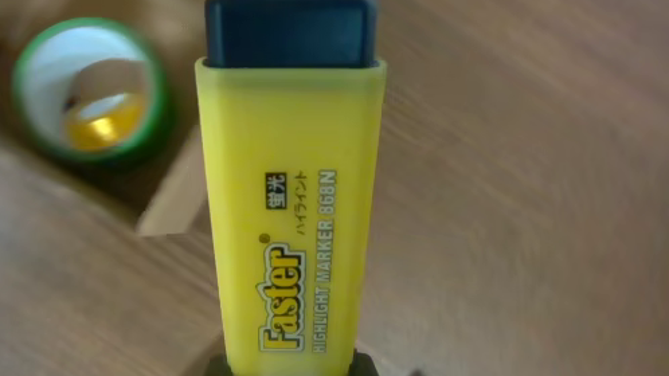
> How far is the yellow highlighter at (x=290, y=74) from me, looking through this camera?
~5.5 cm
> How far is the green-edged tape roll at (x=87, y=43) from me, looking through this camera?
~29.3 cm
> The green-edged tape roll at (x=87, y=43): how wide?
~9.5 cm
